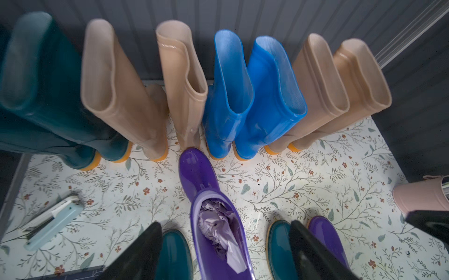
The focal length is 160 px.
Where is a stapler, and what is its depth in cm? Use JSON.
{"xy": [50, 222], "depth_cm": 32.9}
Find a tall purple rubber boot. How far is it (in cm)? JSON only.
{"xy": [197, 174], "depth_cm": 37.0}
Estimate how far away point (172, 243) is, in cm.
33.2
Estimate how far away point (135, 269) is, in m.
0.07
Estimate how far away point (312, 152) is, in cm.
51.7
